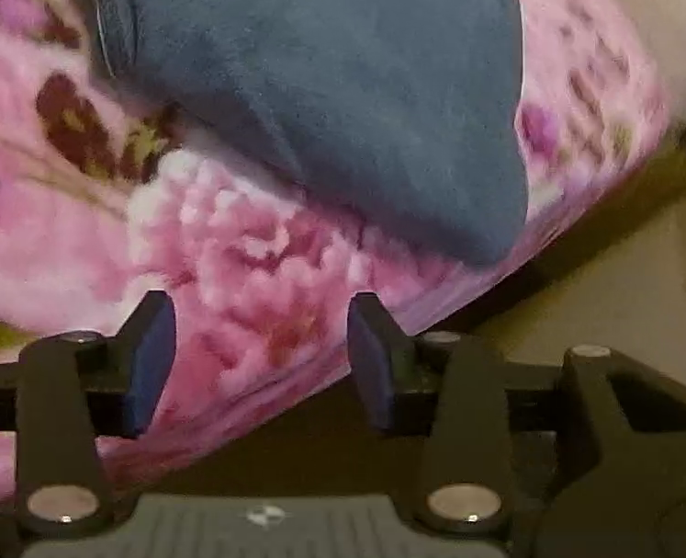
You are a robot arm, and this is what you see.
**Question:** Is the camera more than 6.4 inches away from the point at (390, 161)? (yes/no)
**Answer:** Yes

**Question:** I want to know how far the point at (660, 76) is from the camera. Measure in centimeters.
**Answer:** 82.9 centimeters

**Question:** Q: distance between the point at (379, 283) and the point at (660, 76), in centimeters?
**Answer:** 68.7 centimeters

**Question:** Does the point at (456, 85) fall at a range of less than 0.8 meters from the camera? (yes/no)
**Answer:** Yes

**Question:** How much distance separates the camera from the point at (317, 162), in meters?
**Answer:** 0.298 meters

